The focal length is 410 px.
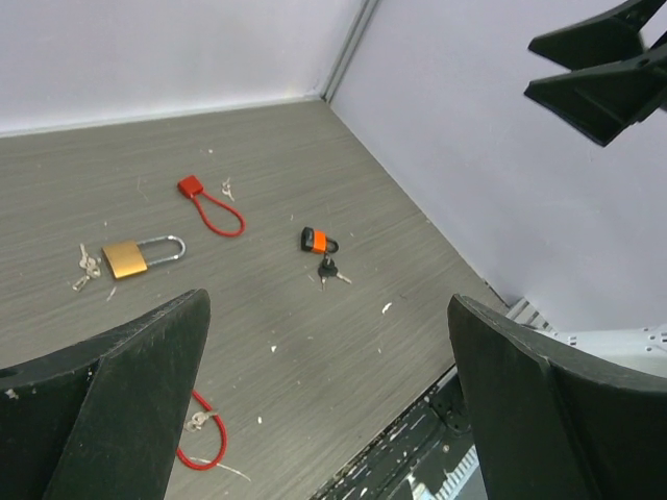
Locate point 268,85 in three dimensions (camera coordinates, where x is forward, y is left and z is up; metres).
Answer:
(0.960, 0.154, 0.392)

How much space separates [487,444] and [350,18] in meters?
1.043

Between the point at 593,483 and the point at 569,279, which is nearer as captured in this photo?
the point at 593,483

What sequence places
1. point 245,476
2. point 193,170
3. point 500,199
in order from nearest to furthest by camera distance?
point 245,476, point 193,170, point 500,199

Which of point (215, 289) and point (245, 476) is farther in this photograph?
point (215, 289)

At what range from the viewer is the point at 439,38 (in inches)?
33.98

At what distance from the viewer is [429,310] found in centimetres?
79.3

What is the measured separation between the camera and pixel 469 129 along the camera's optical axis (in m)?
0.884

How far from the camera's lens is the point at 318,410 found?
590 millimetres

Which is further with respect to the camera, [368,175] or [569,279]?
[368,175]

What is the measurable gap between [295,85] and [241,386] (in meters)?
0.758

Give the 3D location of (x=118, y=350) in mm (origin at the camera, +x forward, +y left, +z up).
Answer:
(86, 46, -21)

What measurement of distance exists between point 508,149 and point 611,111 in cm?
54.4

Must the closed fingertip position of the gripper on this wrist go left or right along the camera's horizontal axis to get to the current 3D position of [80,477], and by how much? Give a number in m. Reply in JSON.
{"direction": "left", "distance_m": 0.045}

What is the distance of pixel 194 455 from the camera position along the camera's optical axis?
1.621ft

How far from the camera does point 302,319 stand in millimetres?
668

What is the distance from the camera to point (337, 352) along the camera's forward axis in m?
0.657

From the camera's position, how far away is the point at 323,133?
995mm

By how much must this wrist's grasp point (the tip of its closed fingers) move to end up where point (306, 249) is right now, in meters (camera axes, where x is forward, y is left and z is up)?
(0.598, 0.047, 0.022)

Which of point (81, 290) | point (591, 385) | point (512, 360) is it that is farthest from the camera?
point (81, 290)

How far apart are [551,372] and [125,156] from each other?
30.64 inches

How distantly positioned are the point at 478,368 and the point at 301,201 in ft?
2.390

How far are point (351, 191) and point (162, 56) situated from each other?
0.448 m

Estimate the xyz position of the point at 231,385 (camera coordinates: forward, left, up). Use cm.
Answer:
(56.0, 14.0, -18.4)

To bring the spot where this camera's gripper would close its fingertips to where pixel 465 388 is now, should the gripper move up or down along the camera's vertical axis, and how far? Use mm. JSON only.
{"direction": "down", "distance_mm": 26}

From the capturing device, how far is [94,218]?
2.041 ft

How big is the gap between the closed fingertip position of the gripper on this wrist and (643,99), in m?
0.316
